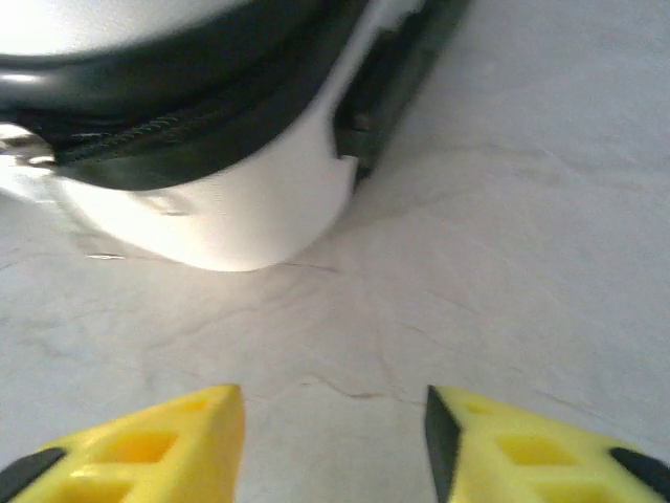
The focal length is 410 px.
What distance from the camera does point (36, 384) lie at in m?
0.175

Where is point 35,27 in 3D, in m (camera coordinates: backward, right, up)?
(-0.075, -0.054, 0.041)

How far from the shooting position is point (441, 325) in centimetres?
15.9

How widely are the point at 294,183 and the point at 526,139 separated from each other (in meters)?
0.129

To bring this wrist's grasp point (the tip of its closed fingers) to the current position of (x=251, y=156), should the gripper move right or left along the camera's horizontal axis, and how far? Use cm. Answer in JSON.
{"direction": "left", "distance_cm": 2.1}

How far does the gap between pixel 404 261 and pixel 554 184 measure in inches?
2.99

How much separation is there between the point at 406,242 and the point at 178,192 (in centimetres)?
10.3

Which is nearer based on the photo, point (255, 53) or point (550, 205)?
point (255, 53)

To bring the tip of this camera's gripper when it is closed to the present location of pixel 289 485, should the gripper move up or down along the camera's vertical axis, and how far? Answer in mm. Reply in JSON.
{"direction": "down", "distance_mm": 45}

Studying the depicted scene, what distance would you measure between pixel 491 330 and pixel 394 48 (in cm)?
10.6

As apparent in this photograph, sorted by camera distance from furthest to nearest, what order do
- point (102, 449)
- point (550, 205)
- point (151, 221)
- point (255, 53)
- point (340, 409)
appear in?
point (550, 205) → point (340, 409) → point (151, 221) → point (255, 53) → point (102, 449)

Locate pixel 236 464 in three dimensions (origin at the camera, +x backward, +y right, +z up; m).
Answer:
(-0.089, -0.021, -0.046)

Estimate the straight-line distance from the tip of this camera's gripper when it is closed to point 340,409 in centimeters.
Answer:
6.2

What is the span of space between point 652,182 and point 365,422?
0.157 metres

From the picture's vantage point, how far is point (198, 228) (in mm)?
130

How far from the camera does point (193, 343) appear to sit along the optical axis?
0.173m

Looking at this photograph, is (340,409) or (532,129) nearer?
(340,409)

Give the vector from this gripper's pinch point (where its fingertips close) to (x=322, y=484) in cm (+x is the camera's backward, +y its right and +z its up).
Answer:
(-4.6, -0.4, -4.4)

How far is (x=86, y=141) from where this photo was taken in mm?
86

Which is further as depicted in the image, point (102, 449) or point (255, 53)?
point (255, 53)

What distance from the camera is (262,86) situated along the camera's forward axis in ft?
0.293

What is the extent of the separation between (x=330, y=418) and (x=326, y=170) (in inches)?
3.49

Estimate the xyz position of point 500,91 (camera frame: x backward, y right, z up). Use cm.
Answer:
(-21.4, 8.9, 8.4)

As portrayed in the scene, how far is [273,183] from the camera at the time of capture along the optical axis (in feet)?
0.398

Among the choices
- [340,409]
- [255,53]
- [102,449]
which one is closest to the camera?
[102,449]

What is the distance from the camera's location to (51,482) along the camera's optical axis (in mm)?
55

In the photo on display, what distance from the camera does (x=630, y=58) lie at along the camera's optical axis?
0.211 metres
